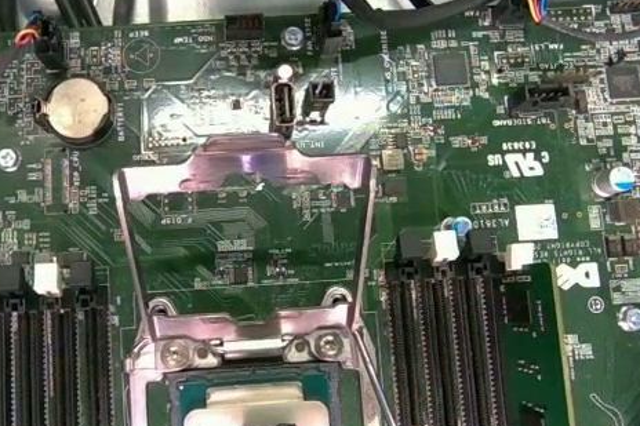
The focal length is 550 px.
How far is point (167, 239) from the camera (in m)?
0.17
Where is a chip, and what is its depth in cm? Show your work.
Location: (450, 65)
Opposite edges: (449, 51), (452, 86)
Span in the image = sqrt((452 - 449)**2 + (86 - 51)**2) = 35 px
True span ~ 1.2 cm
Distance = focal length * true span / span in the image = 550 * 1.2 / 35 = 18.9 cm
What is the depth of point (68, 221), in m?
0.17
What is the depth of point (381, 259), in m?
0.17
